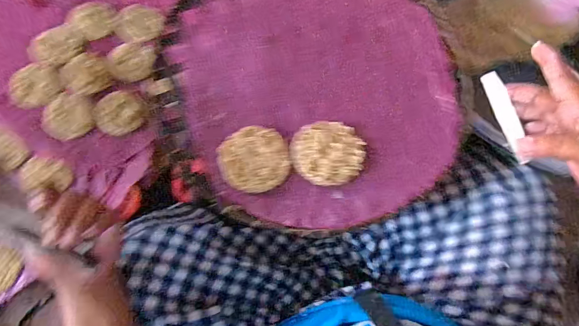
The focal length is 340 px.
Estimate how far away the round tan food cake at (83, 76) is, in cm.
60.4
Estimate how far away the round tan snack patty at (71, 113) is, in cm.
58.6
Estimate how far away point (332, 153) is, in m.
0.387
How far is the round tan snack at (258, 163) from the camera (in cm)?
38.6
